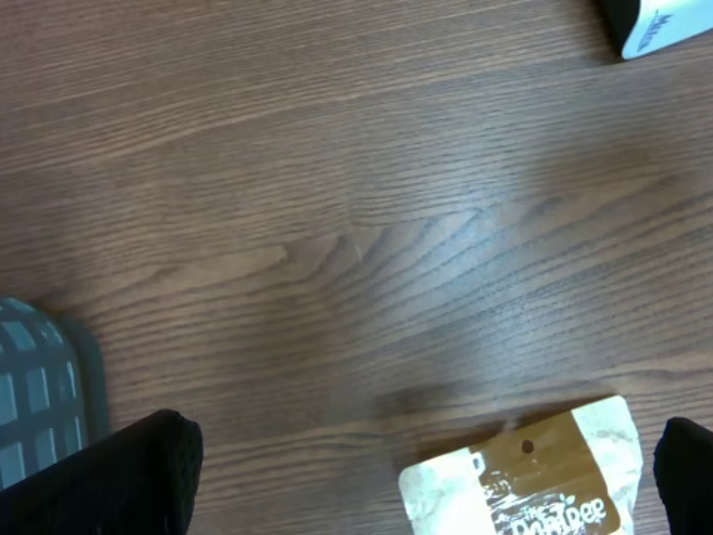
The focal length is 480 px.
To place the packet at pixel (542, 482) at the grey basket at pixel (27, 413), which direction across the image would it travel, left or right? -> left
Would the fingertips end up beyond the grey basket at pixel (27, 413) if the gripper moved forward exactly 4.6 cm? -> Nope
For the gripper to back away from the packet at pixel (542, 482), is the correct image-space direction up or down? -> up
